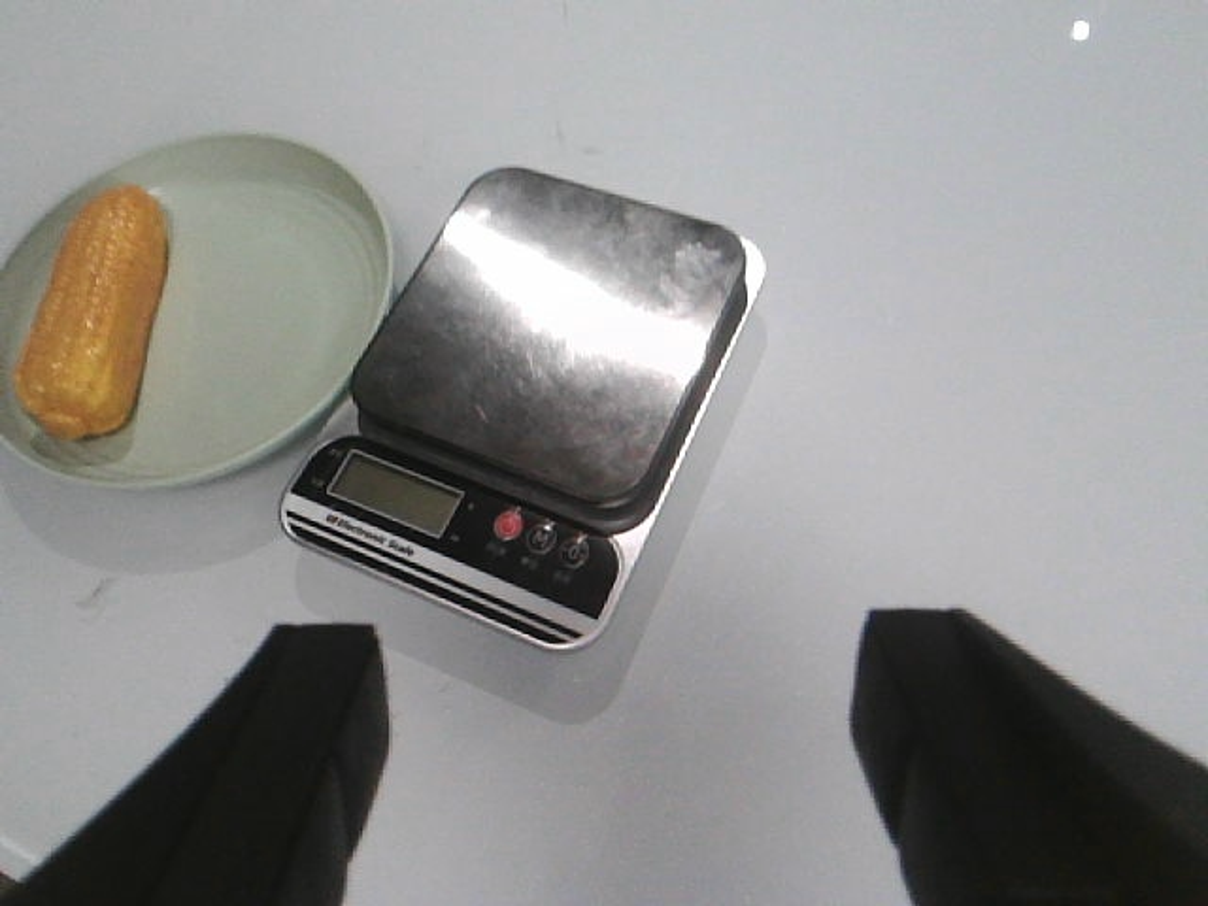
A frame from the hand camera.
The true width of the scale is 14.2cm.
